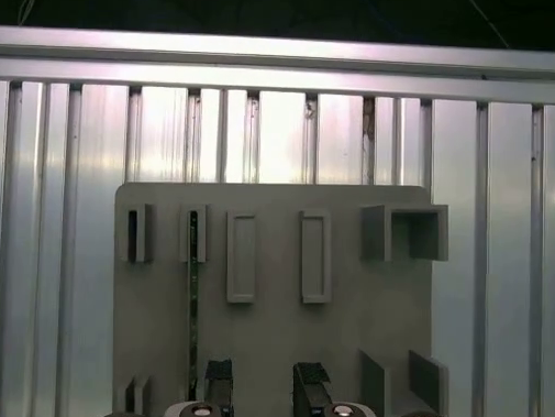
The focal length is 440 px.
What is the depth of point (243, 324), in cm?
28.0
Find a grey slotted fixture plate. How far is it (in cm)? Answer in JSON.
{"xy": [274, 310], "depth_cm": 28.0}
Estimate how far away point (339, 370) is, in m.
0.280
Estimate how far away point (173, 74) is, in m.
0.294
